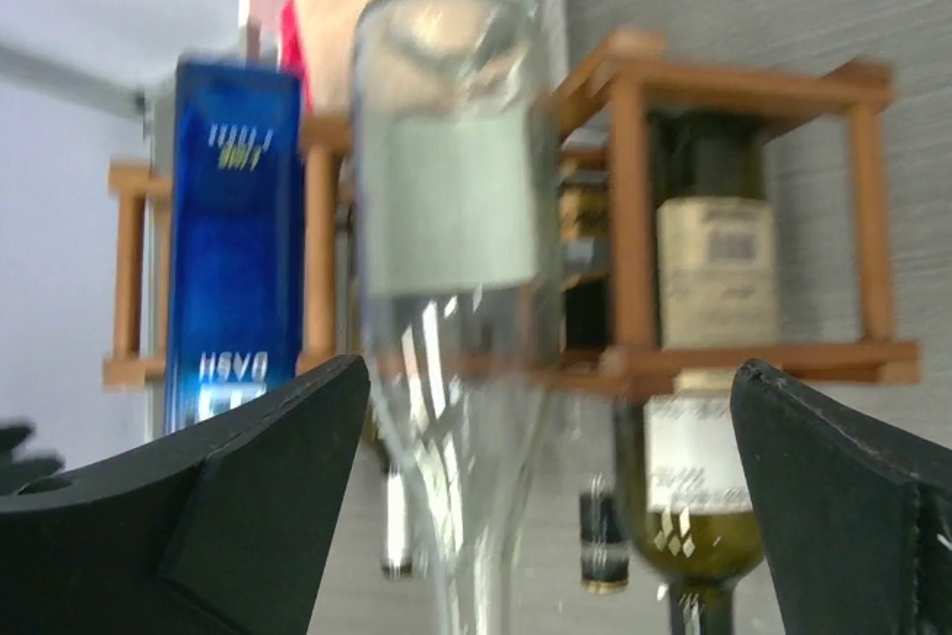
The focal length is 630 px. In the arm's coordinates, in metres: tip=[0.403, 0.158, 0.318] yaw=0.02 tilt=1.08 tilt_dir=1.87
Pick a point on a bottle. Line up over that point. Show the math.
Bottle: pixel (685, 507)
Where the gripper would land: (647, 372)
Offset right in the image ≈ -0.001 m
Offset up in the image ≈ -0.053 m
Image right, in the arm's axes = (cos(yaw), sin(yaw)) = (cos(0.02), sin(0.02)) = (1.000, 0.020)
Image up, in the arm's axes = (-sin(yaw), cos(yaw)) = (-0.020, 1.000)
Move = offset right * image right + offset up * image up = -0.001 * (1.000, 0.020) + (-0.053) * (-0.020, 1.000) = (0.000, -0.053) m
Goal = tip + move = (0.403, 0.158) + (0.000, -0.053) = (0.403, 0.105) m
Length of the move = sqrt(0.000^2 + (-0.053)^2) = 0.053 m
Lined up already (within 0.02 m)? 0.053 >= 0.02, so no
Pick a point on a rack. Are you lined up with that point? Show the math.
Rack: pixel (625, 79)
Where the gripper would land: (647, 372)
Offset right in the image ≈ -0.003 m
Offset up in the image ≈ 0.103 m
Image right, in the arm's axes = (cos(yaw), sin(yaw)) = (cos(0.02), sin(0.02)) = (1.000, 0.020)
Image up, in the arm's axes = (-sin(yaw), cos(yaw)) = (-0.020, 1.000)
Move = offset right * image right + offset up * image up = -0.003 * (1.000, 0.020) + 0.103 * (-0.020, 1.000) = (-0.005, 0.103) m
Goal = tip + move = (0.403, 0.158) + (-0.005, 0.103) = (0.398, 0.261) m
Length of the move = sqrt((-0.005)^2 + 0.103^2) = 0.103 m
Lined up (within 0.02 m)? 0.103 >= 0.02, so no
